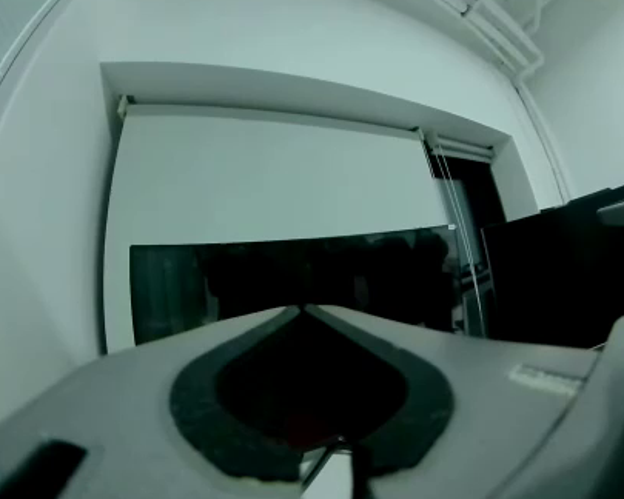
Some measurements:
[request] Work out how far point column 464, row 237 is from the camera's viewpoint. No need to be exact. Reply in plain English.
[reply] Roughly 55 inches.
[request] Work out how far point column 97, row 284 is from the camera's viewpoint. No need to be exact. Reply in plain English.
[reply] Roughly 21 inches.
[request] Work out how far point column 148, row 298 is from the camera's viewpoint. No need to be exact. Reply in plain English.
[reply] Roughly 10 inches.
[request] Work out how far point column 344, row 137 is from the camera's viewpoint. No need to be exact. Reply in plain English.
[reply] Roughly 32 inches.
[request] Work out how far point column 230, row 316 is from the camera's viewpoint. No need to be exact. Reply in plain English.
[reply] Roughly 12 inches.
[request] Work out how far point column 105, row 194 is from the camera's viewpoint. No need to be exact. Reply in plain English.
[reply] Roughly 22 inches.
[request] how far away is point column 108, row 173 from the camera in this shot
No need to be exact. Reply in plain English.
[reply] Close to 22 inches.
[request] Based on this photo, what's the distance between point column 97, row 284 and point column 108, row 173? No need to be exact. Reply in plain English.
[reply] About 14 inches apart.
